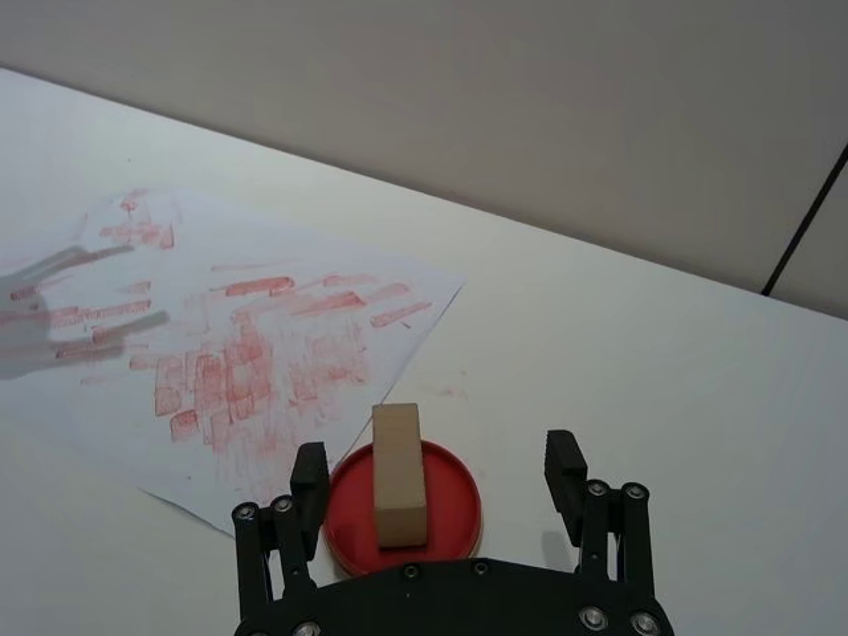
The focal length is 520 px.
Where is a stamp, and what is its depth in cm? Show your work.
Pixel: (399, 476)
Opposite edges: (374, 477), (424, 474)
Size in pixels = sqrt((424 - 374)**2 + (477 - 474)**2) = 50 px
True size ~ 1.9 cm
Depth = focal length * true size / size in pixels = 520 * 1.9 / 50 = 19.8 cm
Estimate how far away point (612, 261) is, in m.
0.351
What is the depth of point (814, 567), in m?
0.208
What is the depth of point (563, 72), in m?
0.337
